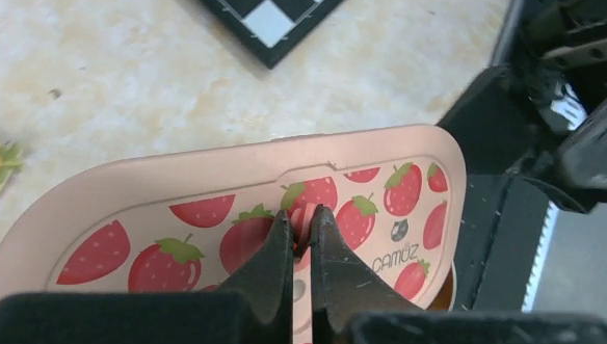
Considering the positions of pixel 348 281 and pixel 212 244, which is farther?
pixel 212 244

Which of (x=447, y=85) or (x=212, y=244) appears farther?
(x=447, y=85)

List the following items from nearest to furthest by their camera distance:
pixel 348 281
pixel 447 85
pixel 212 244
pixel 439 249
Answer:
1. pixel 348 281
2. pixel 212 244
3. pixel 439 249
4. pixel 447 85

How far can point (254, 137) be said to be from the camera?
422 millimetres

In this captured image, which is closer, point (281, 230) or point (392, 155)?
point (281, 230)

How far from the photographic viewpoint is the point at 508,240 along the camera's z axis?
46.7 centimetres

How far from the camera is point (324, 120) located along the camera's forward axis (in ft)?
1.455

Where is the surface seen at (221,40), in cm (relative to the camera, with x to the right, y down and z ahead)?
(-7.8, -12.7, 42.9)

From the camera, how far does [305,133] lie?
1.429 ft

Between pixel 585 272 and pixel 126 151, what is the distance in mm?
489

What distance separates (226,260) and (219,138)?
281 mm

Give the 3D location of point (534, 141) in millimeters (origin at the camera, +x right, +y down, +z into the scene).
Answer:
(123, -16, 237)

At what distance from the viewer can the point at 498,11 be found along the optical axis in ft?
1.716

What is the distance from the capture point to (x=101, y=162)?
384 mm

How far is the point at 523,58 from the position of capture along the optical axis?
20.06 inches

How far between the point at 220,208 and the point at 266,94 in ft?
1.017

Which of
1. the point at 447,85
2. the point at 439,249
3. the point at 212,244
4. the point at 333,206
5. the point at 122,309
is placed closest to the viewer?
the point at 122,309

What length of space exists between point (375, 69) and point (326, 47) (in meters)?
0.056

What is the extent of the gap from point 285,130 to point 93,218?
319mm

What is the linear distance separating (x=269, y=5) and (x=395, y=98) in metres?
0.158

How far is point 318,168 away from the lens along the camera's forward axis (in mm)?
152

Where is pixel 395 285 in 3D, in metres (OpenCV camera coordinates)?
(0.041, 0.050, 0.200)

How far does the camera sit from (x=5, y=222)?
357mm
